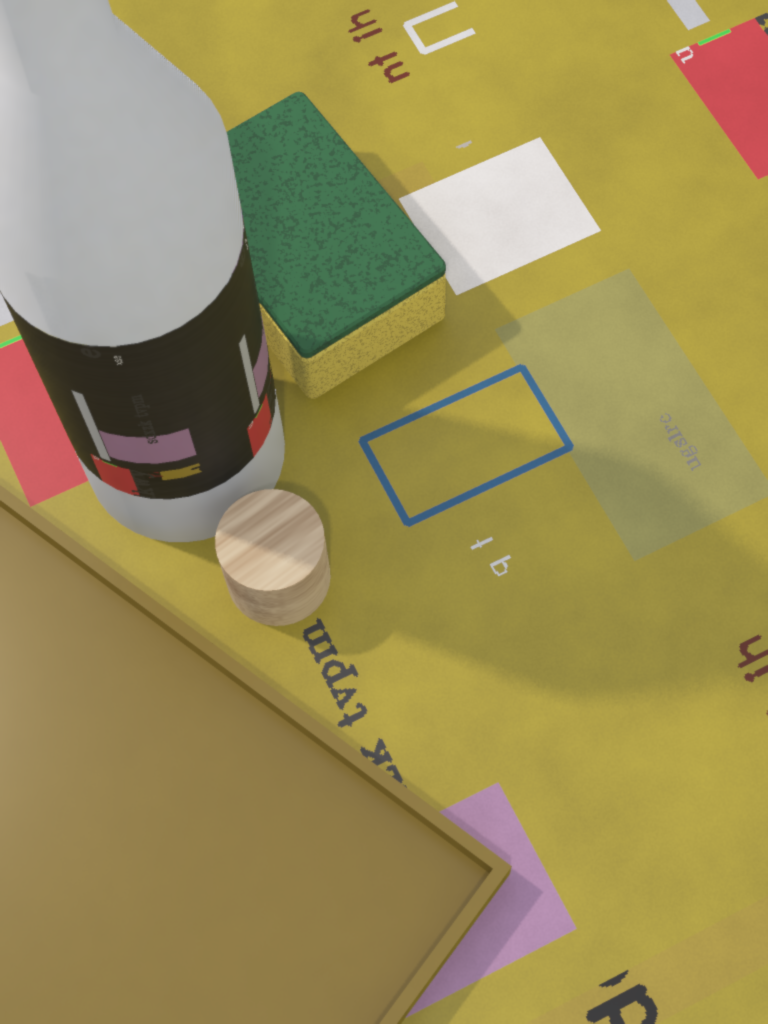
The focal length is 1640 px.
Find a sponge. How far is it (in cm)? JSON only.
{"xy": [328, 248], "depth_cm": 61.3}
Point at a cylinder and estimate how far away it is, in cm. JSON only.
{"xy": [273, 556], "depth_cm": 56.8}
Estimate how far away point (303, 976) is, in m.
0.54
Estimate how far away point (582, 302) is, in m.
0.65
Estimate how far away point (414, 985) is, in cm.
53.1
